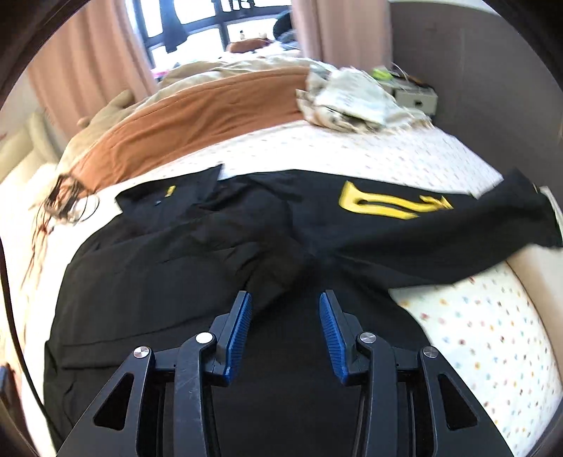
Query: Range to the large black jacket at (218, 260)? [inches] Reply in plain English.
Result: Along the camera's viewing axis, the large black jacket at (218, 260) is 10.3 inches out.
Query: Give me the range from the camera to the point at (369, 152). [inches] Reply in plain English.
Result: The point at (369, 152) lies at roughly 15.8 inches from the camera.
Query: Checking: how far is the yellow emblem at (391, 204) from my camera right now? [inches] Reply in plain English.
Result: The distance from the camera to the yellow emblem at (391, 204) comes out to 11.4 inches.
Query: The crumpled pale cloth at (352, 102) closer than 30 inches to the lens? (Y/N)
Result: Y
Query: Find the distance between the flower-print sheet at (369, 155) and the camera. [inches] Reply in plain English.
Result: The scene depth at the flower-print sheet at (369, 155) is 15.5 inches.
